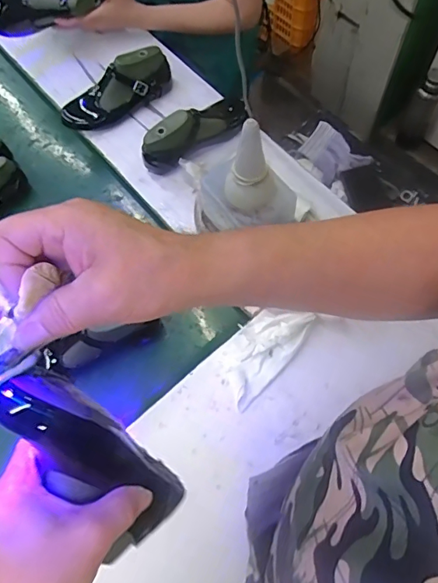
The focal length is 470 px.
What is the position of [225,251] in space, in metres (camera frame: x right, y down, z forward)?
(0.005, -0.026, 0.293)

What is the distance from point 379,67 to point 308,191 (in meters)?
0.897

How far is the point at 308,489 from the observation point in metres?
0.357

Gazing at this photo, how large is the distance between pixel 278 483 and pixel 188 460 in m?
0.154

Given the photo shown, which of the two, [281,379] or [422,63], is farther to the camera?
[422,63]

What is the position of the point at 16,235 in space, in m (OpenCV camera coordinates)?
(-0.113, -0.032, 0.268)

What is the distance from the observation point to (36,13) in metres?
0.822

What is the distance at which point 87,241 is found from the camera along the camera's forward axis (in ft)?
0.876

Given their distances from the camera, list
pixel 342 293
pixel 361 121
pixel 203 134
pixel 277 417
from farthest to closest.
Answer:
pixel 361 121 → pixel 203 134 → pixel 277 417 → pixel 342 293

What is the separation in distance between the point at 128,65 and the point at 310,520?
767 mm

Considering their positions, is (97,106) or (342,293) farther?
(97,106)

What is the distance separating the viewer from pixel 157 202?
0.800 m

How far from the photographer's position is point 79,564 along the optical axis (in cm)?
30.3

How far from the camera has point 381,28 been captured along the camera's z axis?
1.254 meters

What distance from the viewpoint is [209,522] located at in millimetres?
638

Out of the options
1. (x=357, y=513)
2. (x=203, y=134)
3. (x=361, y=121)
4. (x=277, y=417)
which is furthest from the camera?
(x=361, y=121)

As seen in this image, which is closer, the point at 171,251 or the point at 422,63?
the point at 171,251

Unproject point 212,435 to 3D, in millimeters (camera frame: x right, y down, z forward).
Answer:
(-7, 197, 661)

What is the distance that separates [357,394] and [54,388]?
0.468m

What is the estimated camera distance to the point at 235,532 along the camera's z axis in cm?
63.0

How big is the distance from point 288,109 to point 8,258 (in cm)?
176.8

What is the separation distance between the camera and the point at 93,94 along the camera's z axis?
0.827m

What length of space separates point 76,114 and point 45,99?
15.8cm
